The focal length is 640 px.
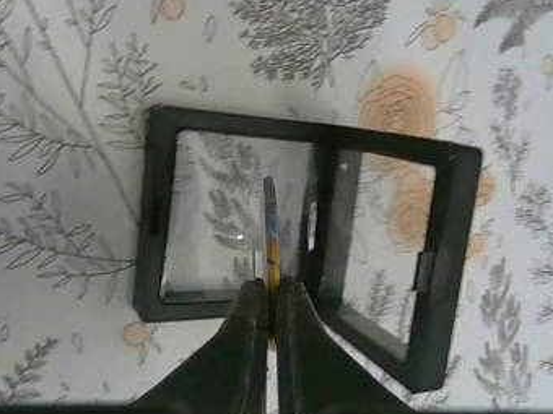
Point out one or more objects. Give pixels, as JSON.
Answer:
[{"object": "brooch", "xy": [269, 237]}]

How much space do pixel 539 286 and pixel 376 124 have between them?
0.137 m

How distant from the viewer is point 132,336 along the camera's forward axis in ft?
0.704

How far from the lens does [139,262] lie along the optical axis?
0.685 feet

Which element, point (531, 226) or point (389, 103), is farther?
point (531, 226)

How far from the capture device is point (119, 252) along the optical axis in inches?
8.13

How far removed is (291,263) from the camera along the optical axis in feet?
0.787

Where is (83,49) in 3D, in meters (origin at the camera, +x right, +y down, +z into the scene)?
(-0.057, -0.047, 0.189)

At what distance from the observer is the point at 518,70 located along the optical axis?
0.920 feet

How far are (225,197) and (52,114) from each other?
2.47 inches

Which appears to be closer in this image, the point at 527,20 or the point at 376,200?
the point at 376,200

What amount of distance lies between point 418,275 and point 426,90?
0.110 meters

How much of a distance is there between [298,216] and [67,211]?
0.083m

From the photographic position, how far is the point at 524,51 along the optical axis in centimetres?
28.0

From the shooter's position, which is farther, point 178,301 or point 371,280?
point 371,280

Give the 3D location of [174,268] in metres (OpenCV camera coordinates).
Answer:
(-0.034, 0.021, 0.216)

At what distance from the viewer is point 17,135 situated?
0.184 metres

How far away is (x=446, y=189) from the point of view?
0.166m
